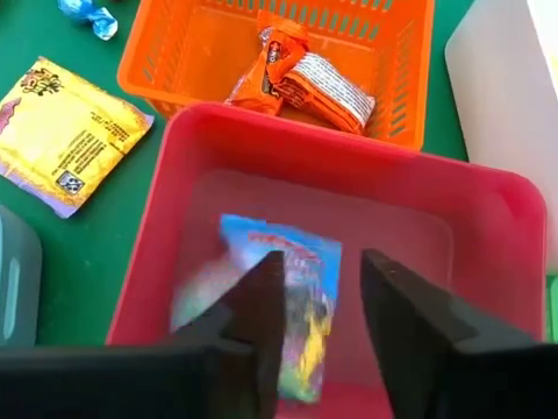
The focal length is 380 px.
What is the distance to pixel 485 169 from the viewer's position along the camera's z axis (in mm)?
181

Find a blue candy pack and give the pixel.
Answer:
(302, 268)

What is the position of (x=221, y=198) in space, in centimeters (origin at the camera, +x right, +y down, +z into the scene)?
(-3.4, -0.7, 22.6)

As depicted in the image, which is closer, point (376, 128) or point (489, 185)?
point (489, 185)

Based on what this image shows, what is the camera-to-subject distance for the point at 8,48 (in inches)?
9.07

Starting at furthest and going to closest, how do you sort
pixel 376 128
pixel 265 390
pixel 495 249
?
pixel 376 128, pixel 495 249, pixel 265 390

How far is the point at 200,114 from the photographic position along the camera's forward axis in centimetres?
17.4

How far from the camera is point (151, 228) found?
0.162 meters

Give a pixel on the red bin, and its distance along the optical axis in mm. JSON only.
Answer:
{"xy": [495, 233], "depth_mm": 206}

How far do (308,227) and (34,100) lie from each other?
17.2 centimetres

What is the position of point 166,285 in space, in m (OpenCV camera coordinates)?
(-0.060, 0.041, 0.204)

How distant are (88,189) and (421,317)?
7.68 inches

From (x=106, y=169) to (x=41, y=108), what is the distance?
1.95 inches

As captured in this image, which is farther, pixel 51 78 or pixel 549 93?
pixel 51 78

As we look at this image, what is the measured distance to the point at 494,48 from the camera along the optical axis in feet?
0.714

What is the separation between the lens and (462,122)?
258mm

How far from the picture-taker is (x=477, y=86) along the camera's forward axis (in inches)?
9.31

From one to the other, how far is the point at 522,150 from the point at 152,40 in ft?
0.679

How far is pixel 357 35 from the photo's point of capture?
0.830ft
